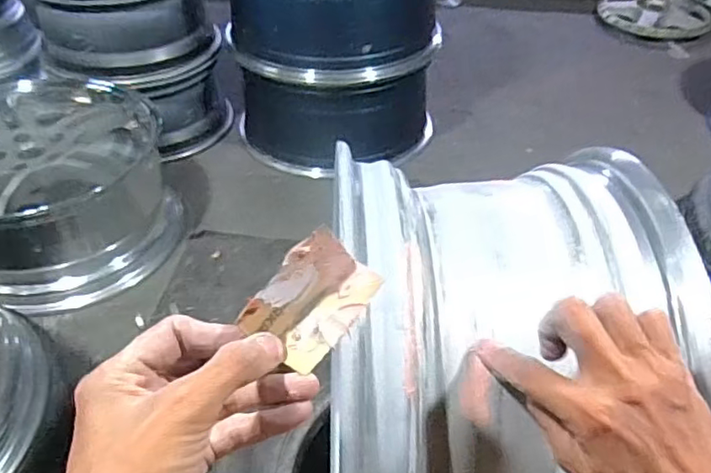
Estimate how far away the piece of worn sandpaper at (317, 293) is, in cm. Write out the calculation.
Endpoints: (329, 230), (243, 334)
Real size: about 6.8 cm
Apparent size = sqrt((329 - 243)^2 + (334 - 230)^2) = 135 px
Focal length: about 600 px
Distance = focal length * real size / apparent size = 600 * 6.8 / 135 = 30.2 cm
